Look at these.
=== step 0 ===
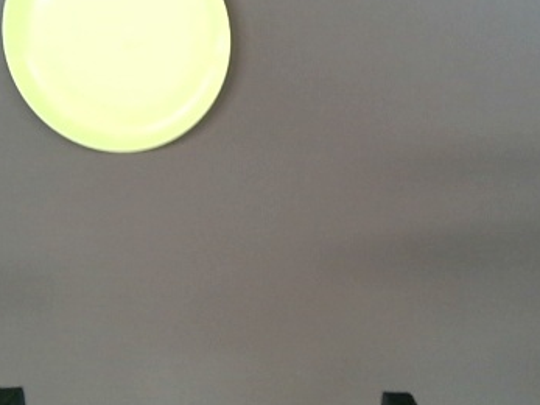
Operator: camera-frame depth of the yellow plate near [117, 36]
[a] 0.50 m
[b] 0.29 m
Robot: a
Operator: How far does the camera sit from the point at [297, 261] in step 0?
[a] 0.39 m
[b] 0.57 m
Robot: b
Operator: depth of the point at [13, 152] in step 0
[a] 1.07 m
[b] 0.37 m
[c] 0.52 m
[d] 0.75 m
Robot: c
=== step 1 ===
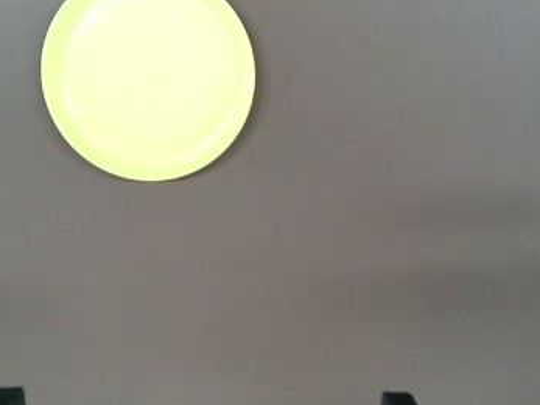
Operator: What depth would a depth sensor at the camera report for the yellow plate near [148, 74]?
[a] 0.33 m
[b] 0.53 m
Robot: b
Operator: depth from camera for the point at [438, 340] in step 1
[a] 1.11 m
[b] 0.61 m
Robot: b
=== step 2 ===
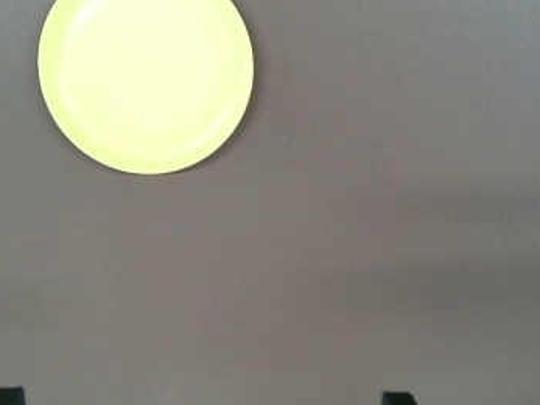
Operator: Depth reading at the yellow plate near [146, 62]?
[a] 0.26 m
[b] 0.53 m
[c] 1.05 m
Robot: b
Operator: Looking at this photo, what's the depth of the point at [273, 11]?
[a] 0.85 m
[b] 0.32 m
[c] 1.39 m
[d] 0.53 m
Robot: d
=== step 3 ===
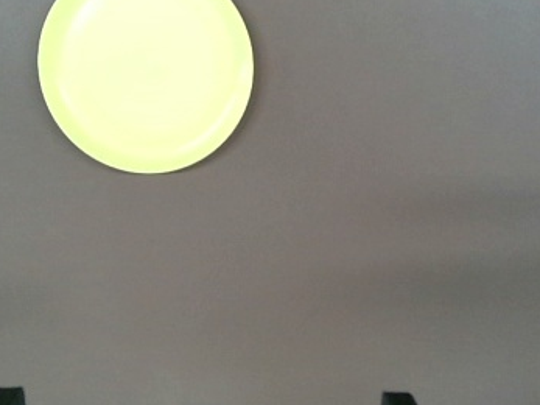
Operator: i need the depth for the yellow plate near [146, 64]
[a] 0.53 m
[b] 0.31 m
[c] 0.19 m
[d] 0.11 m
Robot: a
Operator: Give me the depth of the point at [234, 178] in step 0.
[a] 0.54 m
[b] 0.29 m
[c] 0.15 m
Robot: a
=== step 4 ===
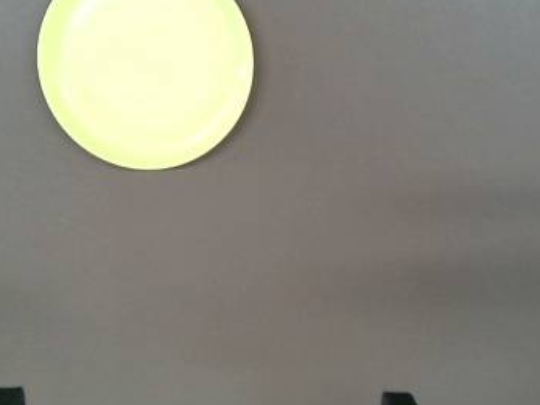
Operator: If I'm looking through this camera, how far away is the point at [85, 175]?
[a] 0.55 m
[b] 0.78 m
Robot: a
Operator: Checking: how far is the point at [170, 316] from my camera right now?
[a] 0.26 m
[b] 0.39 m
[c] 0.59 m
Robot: c
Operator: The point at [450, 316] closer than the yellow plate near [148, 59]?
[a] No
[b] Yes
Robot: a
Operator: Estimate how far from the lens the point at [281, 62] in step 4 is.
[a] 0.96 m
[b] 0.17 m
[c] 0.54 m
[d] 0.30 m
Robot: c
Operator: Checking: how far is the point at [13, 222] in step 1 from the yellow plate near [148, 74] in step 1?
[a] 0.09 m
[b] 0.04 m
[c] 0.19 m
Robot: c
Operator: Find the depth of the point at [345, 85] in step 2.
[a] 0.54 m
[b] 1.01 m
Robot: a
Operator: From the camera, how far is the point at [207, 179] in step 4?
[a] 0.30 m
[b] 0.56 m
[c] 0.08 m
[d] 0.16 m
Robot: b
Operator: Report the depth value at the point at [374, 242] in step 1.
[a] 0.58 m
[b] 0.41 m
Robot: a
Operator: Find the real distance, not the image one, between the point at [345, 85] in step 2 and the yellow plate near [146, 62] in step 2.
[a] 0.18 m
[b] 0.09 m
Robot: a
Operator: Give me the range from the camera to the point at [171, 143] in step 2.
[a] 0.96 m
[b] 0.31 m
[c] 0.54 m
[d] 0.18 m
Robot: c
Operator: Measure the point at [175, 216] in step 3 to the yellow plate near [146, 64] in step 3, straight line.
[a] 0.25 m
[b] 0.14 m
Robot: b
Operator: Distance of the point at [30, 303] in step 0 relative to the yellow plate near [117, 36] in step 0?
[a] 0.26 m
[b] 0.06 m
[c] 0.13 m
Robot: a
